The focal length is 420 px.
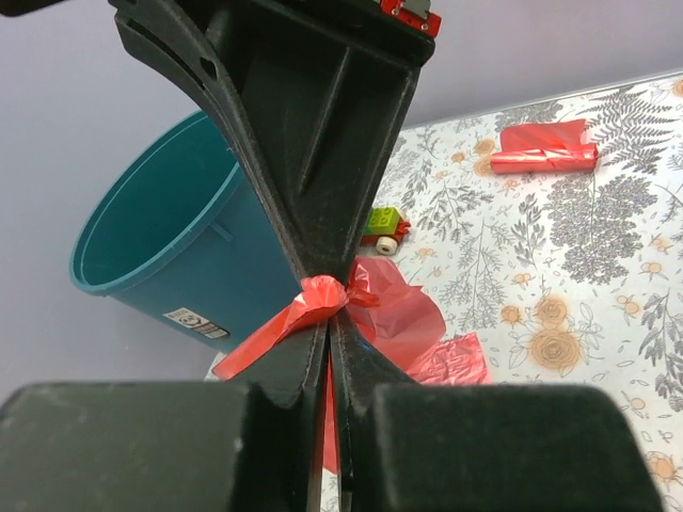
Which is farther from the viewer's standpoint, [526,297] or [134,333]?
[134,333]

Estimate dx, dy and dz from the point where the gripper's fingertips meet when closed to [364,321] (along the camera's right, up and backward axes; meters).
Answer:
(0.013, -0.005, -0.008)

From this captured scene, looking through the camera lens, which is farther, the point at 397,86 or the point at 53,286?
the point at 53,286

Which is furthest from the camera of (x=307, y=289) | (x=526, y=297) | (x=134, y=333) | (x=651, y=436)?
(x=134, y=333)

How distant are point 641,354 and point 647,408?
0.152 ft

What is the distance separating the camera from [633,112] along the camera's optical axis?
50.5 cm

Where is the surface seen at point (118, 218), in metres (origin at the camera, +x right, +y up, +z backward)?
(-0.252, 0.049, -0.490)

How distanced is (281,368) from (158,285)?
302 mm

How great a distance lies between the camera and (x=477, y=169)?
0.587 meters

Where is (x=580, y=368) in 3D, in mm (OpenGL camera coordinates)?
(226, -100, -380)

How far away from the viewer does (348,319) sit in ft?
0.394

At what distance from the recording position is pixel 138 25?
138mm

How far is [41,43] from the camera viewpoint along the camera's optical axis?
19.56 inches

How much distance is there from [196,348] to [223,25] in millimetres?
590

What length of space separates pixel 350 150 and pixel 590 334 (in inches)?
14.29

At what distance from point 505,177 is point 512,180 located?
0.043ft

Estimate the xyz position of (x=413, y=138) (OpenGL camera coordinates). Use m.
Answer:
(0.135, 0.205, -0.703)

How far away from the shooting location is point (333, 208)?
0.137m

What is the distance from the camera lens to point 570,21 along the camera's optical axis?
53.9 centimetres

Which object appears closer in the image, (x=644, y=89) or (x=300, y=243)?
(x=300, y=243)

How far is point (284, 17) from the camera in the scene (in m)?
0.124

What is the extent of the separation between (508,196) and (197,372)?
20.25 inches

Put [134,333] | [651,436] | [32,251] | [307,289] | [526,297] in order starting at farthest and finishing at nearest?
[134,333]
[32,251]
[526,297]
[651,436]
[307,289]

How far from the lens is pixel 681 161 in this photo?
43.9 centimetres

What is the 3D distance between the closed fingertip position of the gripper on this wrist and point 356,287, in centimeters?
1.3

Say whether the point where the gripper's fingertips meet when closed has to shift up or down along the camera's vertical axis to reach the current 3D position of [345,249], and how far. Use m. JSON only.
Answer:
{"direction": "up", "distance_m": 0.022}

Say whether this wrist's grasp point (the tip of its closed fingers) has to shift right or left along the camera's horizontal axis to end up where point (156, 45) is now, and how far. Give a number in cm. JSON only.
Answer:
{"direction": "left", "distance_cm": 5.9}
